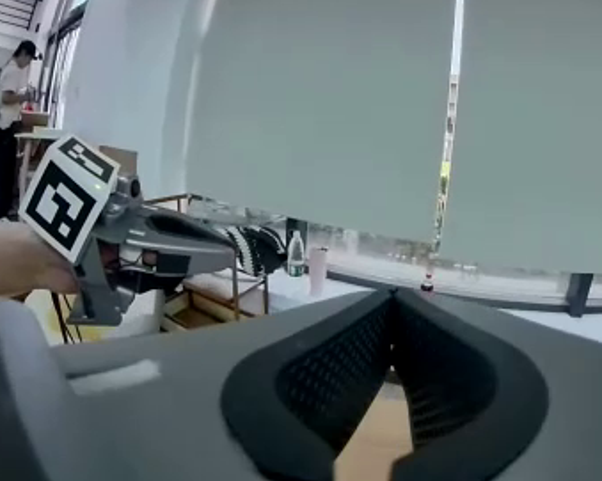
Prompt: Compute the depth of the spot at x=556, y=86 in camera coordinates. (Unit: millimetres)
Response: 713 millimetres

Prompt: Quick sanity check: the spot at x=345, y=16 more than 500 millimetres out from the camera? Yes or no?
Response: Yes

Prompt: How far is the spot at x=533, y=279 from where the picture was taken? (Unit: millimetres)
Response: 1192 millimetres

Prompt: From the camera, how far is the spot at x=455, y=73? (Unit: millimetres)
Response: 955 millimetres

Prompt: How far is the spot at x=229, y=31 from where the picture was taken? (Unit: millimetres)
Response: 1572 millimetres

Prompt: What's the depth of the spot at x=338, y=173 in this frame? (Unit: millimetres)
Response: 1415 millimetres

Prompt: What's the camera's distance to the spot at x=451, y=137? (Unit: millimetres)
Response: 1060 millimetres

